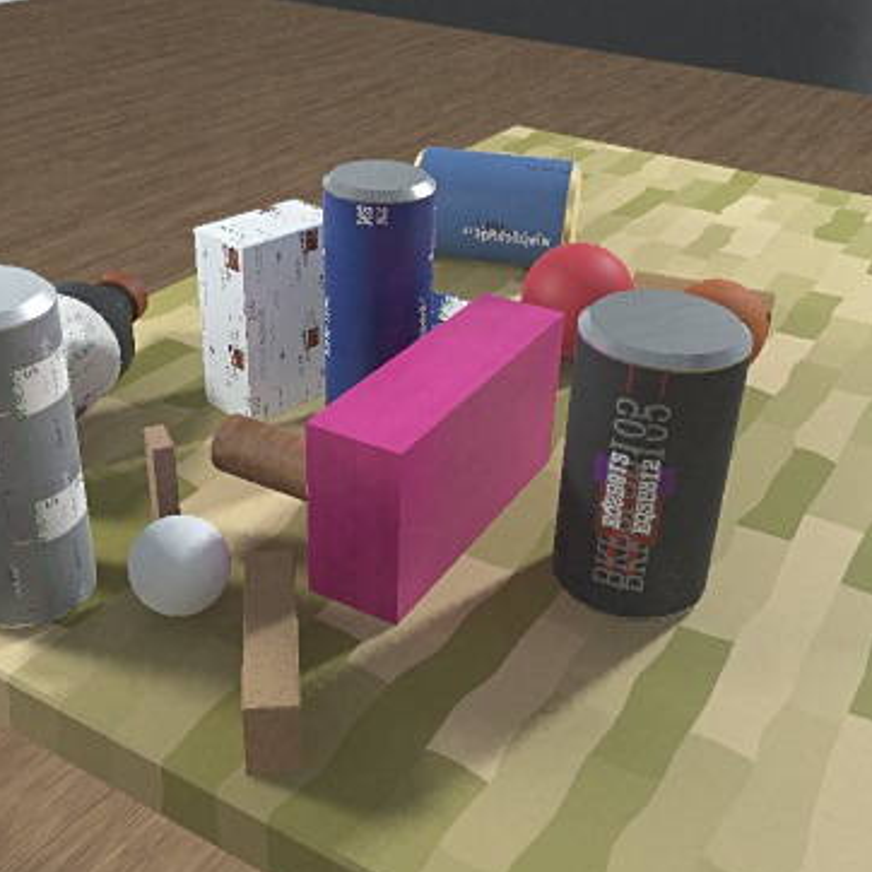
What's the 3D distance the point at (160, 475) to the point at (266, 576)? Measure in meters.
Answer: 0.074 m
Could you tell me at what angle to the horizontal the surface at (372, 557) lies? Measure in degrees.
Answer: 90°
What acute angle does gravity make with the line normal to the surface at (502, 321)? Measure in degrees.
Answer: 0°
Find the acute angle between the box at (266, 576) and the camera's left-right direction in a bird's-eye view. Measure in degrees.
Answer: 82°
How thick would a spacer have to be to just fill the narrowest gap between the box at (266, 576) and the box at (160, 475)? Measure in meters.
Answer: 0.053 m
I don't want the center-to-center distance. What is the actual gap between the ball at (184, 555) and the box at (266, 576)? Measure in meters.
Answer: 0.007 m
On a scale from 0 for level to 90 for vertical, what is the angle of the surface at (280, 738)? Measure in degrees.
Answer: 90°
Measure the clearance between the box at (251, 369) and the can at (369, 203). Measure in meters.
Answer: 0.016 m
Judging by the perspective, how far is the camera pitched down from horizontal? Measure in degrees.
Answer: 31°
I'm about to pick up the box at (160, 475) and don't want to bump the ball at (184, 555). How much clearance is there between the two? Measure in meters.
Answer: 0.017 m
